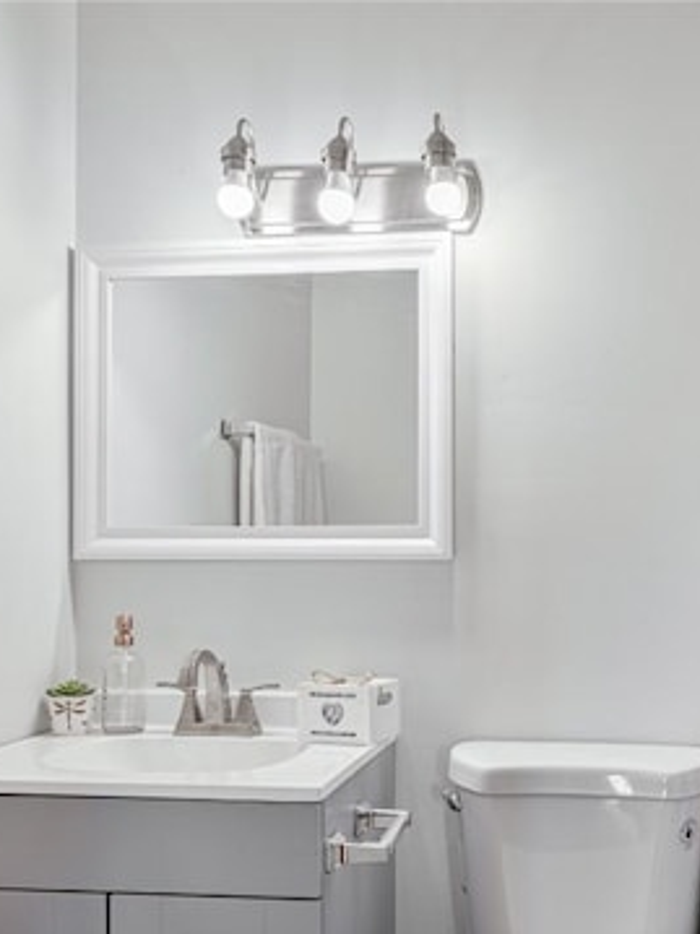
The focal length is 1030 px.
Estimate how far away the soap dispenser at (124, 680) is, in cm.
194.0
